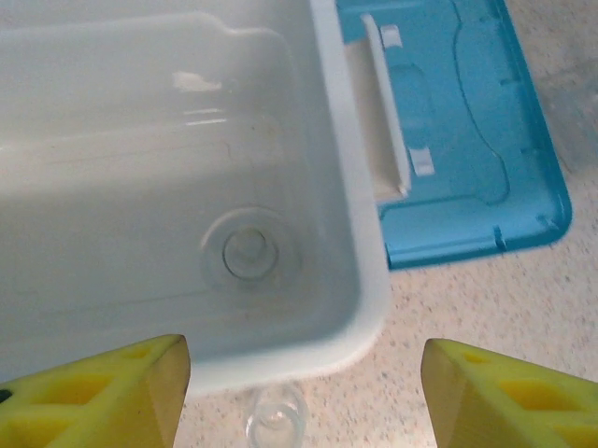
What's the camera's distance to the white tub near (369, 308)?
Somewhere near 14.8 centimetres.

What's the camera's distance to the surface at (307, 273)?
Somewhere near 32.0 centimetres.

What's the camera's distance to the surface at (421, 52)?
Somewhere near 36.8 centimetres.

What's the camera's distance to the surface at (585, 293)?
Somewhere near 32.4 centimetres.

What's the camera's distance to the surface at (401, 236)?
Somewhere near 32.5 centimetres.

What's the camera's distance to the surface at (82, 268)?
Somewhere near 31.2 centimetres.

